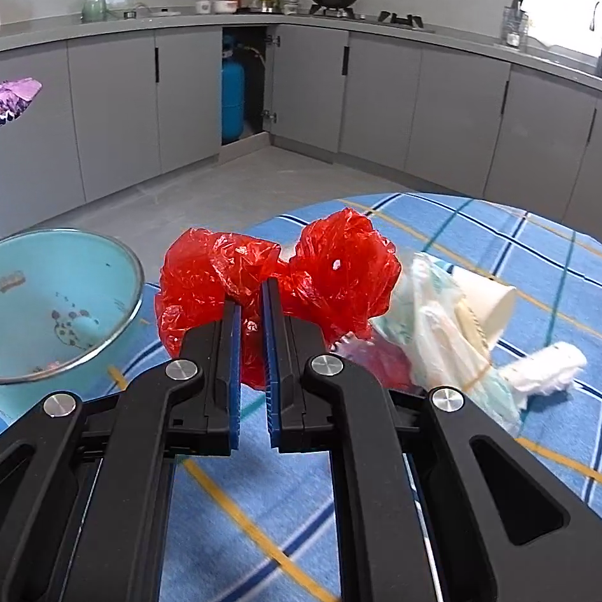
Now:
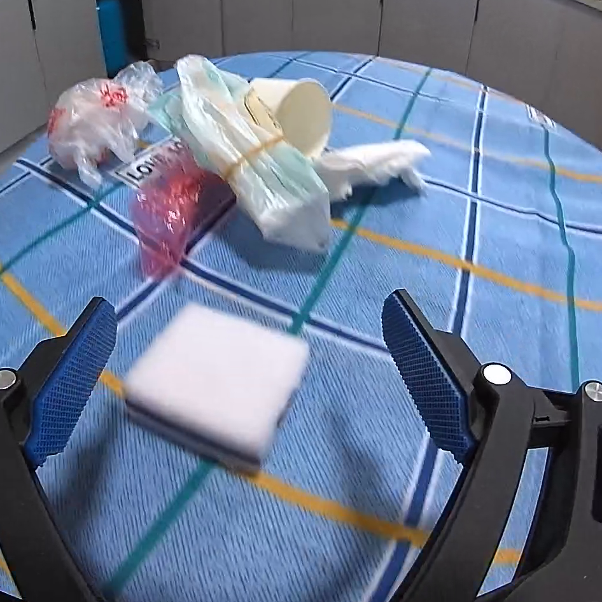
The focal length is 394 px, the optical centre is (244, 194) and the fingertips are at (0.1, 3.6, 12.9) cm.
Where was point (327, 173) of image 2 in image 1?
[516, 395]
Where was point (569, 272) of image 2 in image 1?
out of view
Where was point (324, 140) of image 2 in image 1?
[499, 334]
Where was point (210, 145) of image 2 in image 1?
[434, 370]
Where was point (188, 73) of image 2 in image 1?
[418, 282]
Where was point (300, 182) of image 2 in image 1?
[500, 412]
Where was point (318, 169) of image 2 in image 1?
[513, 394]
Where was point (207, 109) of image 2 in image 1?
[435, 330]
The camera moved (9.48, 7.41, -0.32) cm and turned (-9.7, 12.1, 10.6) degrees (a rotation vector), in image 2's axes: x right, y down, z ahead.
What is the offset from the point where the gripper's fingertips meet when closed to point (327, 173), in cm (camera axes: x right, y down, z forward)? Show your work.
In image 1: (516, 395)
Lens distortion: too large to triangulate
Estimated depth ≈ 23.5 cm
Right of the camera = (x − centre x) × depth ÷ focal length = (327 − 244) × 23.5 ÷ 394 = 5.0 cm
Down from the camera = (y − centre y) × depth ÷ focal length = (173 − 194) × 23.5 ÷ 394 = -1.3 cm
Offset = (right, down, depth) − fingertips = (5.0, -1.3, 23.5) − (0.1, 3.6, 12.9) = (4.9, -4.9, 10.6) cm
Between the fingers? no
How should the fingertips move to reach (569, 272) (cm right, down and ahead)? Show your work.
In image 1: out of view, so can't triangulate
Estimated depth ≈ 18.6 cm
Right of the camera ≈ 21.1 cm
Down from the camera ≈ 5.1 cm
Offset = (right, down, depth) − fingertips = (21.1, 5.1, 18.6) − (0.1, 3.6, 12.9) = (21.0, 1.5, 5.7) cm
Between the fingers? no
